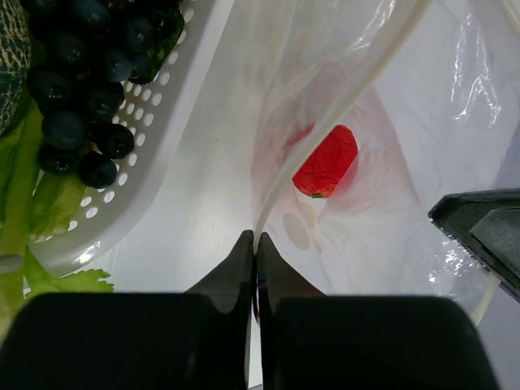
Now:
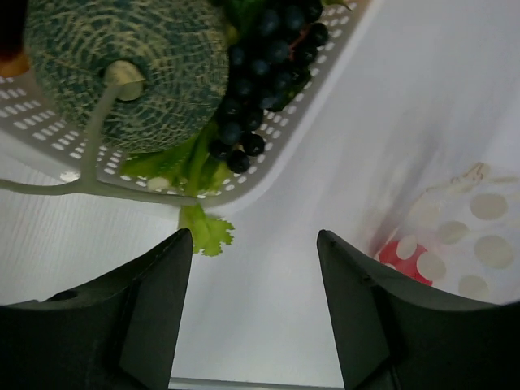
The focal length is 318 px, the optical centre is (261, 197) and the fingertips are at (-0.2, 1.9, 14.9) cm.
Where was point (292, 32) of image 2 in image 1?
out of view
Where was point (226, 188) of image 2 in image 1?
[85, 213]
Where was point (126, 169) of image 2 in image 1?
out of view
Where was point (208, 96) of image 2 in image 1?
out of view
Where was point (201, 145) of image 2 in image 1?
[22, 155]
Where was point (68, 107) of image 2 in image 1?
out of view
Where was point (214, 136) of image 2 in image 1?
[41, 137]
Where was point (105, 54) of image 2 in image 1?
out of view
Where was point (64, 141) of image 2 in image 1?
out of view
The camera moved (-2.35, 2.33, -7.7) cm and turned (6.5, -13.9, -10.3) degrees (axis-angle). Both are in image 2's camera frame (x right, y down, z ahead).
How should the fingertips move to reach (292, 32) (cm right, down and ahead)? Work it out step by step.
Match in image 1: out of view, so can't triangulate
Estimated depth: about 23.0 cm
Right of the camera: about 2.3 cm
Down from the camera: about -12.1 cm
Offset = (right, down, depth) - fingertips = (2.3, -12.1, 23.0) - (-0.2, 1.9, 14.9) = (2.5, -14.0, 8.1) cm
If I closed now, would that point be between the fingertips? no
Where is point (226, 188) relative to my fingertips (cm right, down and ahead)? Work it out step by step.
Match in image 1: (85, 213)
Lens distortion: small
Without the rotation = (85, 213) rotated by (-6.5, 13.9, 10.3) degrees = (171, 224)
Disparity in x = 171 - 226 = -55 px
Pixels from centre = 171 - 261 = -90 px
Depth = (focal length * move right - pixels from centre * move ahead) / disparity = (318 * (-2.35) - (-90) * (-7.7)) / (-55) = (-747.3 - 693) / (-55) = -1440.3 / (-55) = 26.2 cm
Right of the camera = (x - centre x) * depth / focal length = (226 - 261) * 26.2 / 318 = -2.9 cm
Down from the camera = (y - centre y) * depth / focal length = (188 - 197) * 26.2 / 318 = -0.7 cm
Offset = (right, down, depth) - fingertips = (-2.9, -0.7, 26.2) - (-0.2, 1.9, 14.9) = (-2.7, -2.6, 11.3) cm
If I closed now, would that point be between the fingertips? no
